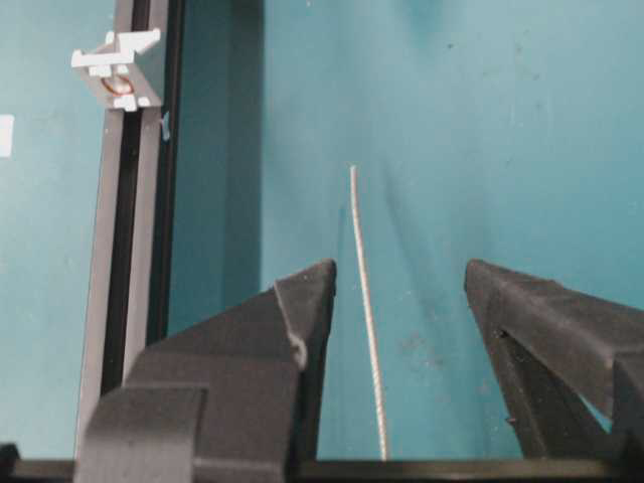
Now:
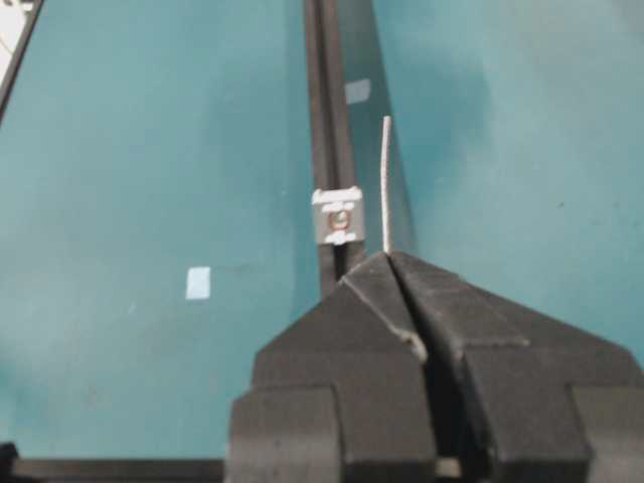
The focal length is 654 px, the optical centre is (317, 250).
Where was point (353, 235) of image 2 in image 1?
[146, 100]
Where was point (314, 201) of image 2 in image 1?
[74, 65]
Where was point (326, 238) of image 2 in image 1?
[114, 103]
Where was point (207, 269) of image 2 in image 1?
[11, 118]
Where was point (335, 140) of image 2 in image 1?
out of view
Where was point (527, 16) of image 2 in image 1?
out of view
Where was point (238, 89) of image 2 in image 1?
out of view
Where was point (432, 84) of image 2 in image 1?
out of view
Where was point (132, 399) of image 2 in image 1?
out of view
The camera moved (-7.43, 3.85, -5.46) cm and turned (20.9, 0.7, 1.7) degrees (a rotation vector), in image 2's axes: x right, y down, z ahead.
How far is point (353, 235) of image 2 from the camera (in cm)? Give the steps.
Same point in image 1: (146, 100)
Lens distortion: small
With the camera's turn undone = (146, 100) rotated by (-20.9, -0.7, -1.7) degrees = (139, 347)
Shift in x = 139 - 353 = -214 px
Pixels from centre = 139 - 317 = -178 px
Depth = (focal length × move right - pixels from centre × move ahead) / shift = (654 × (-7.43) - (-178) × (-5.46)) / (-214) = (-4859.22 - 971.88) / (-214) = -5831.1 / (-214) = 27.2 cm
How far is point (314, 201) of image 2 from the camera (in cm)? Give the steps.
Same point in image 1: (74, 65)
Lens distortion: small
With the camera's turn undone = (74, 65) rotated by (-20.9, -0.7, -1.7) degrees = (71, 315)
Shift in x = 71 - 314 = -243 px
Pixels from centre = 71 - 317 = -246 px
Depth = (focal length × move right - pixels from centre × move ahead) / shift = (654 × (-7.43) - (-246) × (-5.46)) / (-243) = (-4859.22 - 1343.16) / (-243) = -6202.38 / (-243) = 25.5 cm
